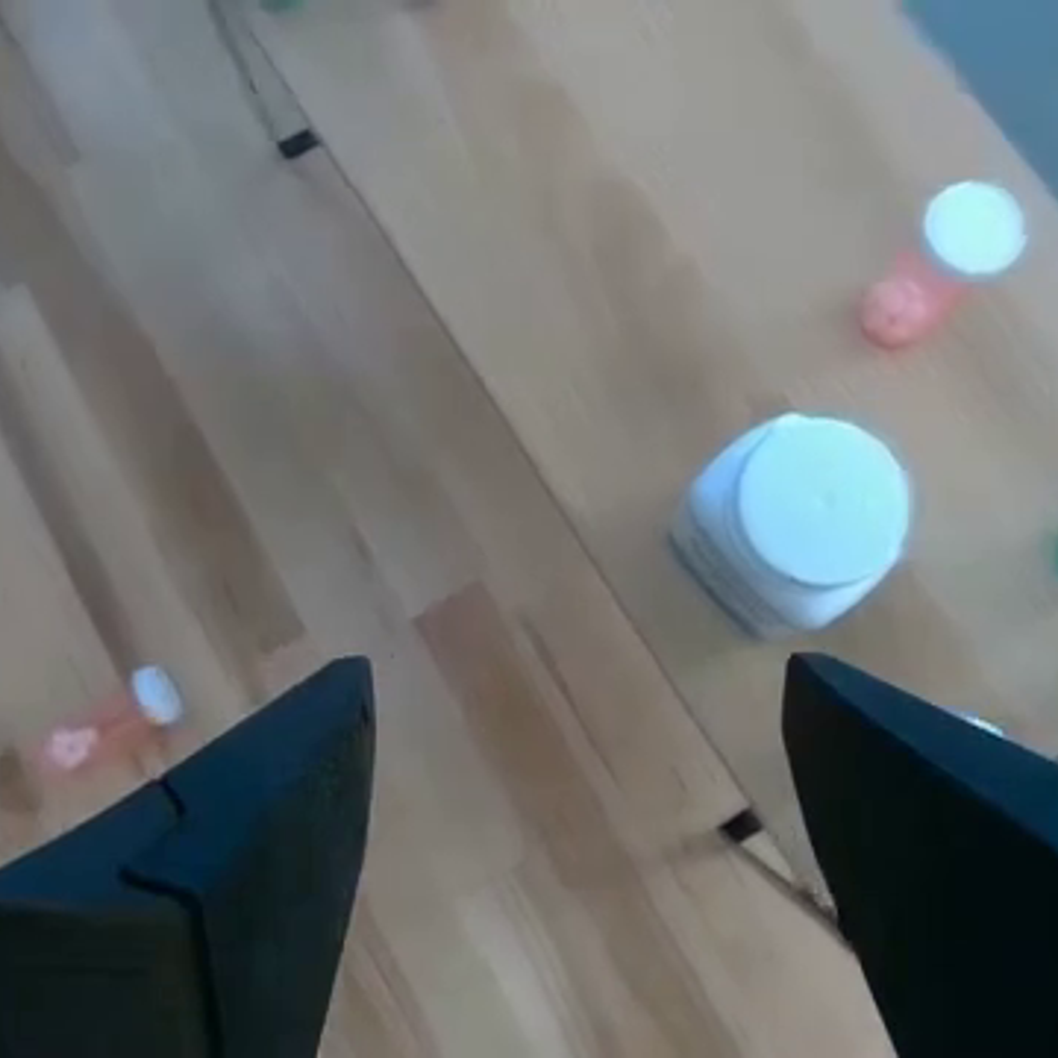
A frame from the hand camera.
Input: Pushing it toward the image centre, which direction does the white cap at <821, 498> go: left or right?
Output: Left
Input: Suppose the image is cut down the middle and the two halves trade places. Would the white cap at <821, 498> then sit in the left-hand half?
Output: Yes
